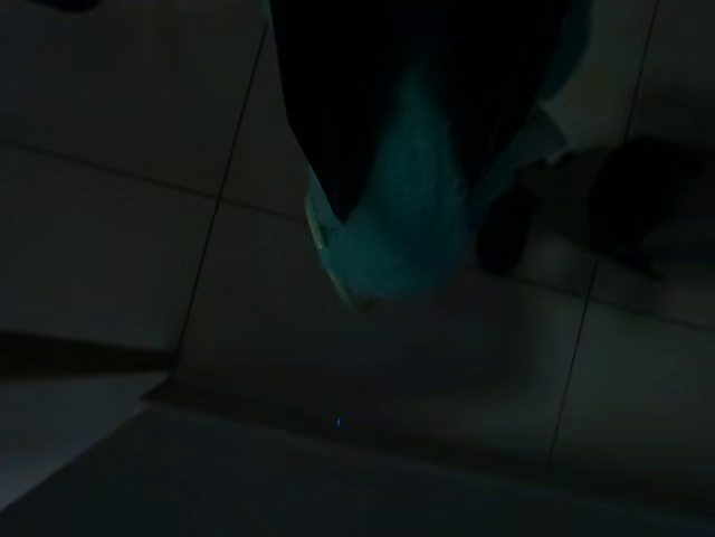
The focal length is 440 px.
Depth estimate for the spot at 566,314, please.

The spot at 566,314 sits 70.1cm from the camera.

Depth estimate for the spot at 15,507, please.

The spot at 15,507 sits 29.1cm from the camera.

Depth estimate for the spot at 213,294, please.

The spot at 213,294 sits 66.0cm from the camera.

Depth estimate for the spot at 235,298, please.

The spot at 235,298 sits 66.2cm from the camera.

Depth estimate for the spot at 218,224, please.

The spot at 218,224 sits 65.4cm from the camera.

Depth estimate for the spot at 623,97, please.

The spot at 623,97 sits 70.0cm from the camera.

